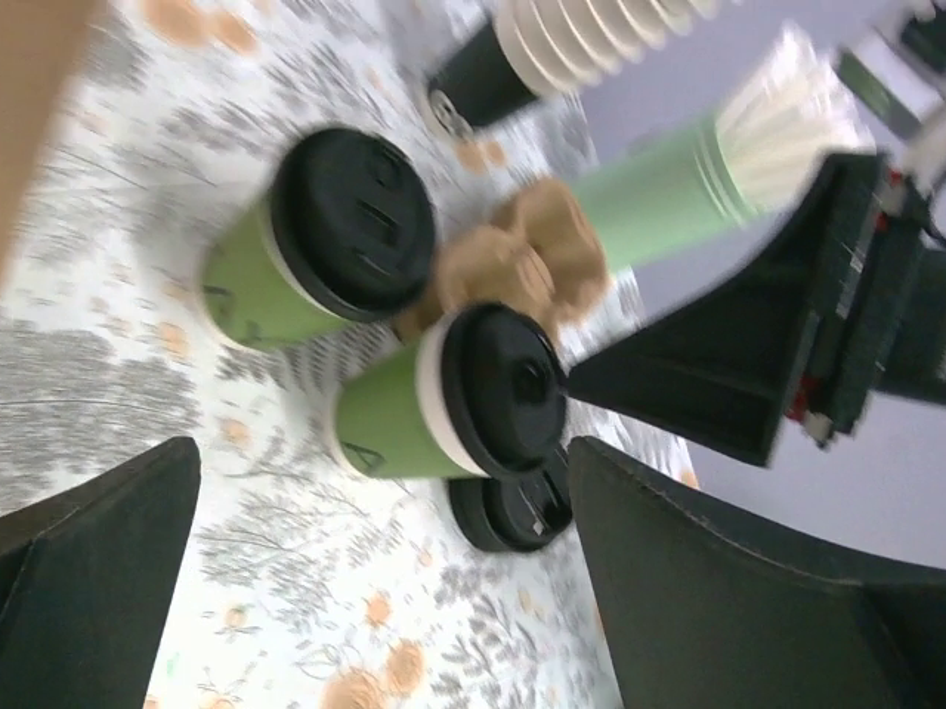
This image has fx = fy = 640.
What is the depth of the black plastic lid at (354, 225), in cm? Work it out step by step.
Physical span ≈ 8.2 cm
Endpoints: (323, 131), (385, 317)
Span in the image = √((385 - 323)² + (317 - 131)²) = 196 px
Depth = focal length · physical span / span in the image = 640 · 8.2 / 196 = 26.8 cm
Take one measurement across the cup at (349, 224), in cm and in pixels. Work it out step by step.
Physical span ≈ 11.3 cm
Endpoints: (206, 263), (430, 203)
Span in the image = √((430 - 206)² + (263 - 203)²) = 232 px
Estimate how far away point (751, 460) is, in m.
0.21
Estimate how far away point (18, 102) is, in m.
0.18
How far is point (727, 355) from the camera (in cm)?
21.7
